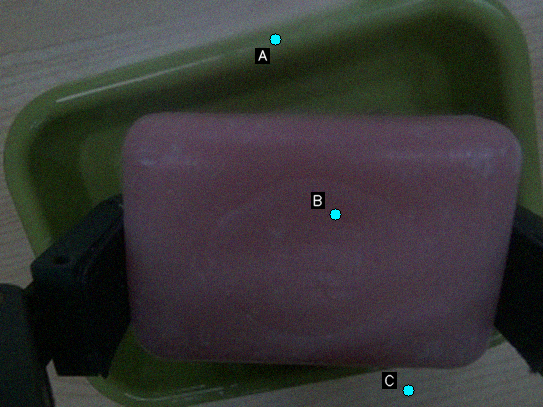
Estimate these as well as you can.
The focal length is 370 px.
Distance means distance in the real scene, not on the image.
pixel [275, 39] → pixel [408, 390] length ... 13.6cm
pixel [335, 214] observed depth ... 6.5cm
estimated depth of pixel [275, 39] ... 8.0cm
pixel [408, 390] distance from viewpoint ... 14.4cm
